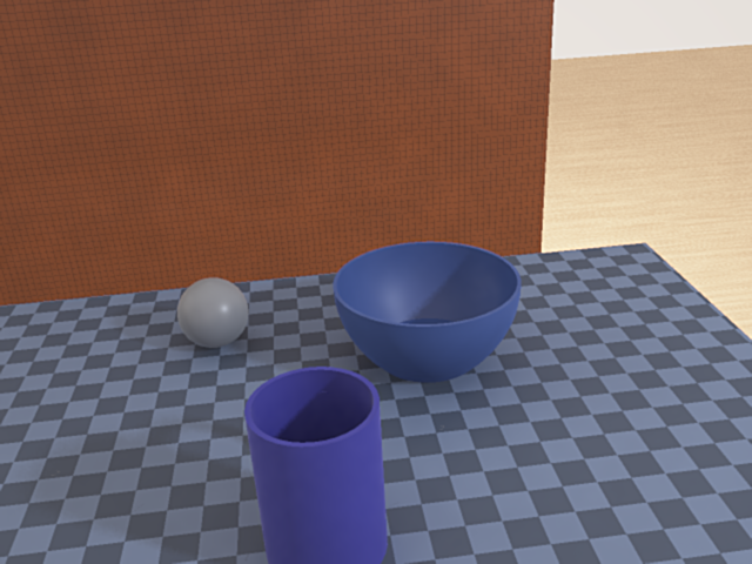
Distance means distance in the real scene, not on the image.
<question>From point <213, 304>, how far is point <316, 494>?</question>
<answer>26.1 centimetres.</answer>
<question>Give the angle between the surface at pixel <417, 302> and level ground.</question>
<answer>55 degrees.</answer>
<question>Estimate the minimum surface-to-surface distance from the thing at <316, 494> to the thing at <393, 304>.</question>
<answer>6.9 centimetres.</answer>
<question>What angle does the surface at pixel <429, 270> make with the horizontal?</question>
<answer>73 degrees.</answer>
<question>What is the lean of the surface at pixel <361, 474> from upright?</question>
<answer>0 degrees.</answer>
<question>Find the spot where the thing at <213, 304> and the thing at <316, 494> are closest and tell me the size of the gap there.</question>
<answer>16.2 centimetres.</answer>
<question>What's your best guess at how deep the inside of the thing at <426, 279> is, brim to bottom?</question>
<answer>5.8 centimetres.</answer>
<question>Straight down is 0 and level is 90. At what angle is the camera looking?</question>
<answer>63 degrees.</answer>
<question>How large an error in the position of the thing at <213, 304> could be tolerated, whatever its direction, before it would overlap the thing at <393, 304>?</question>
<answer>8.0 centimetres.</answer>
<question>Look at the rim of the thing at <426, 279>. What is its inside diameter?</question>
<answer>13.5 centimetres.</answer>
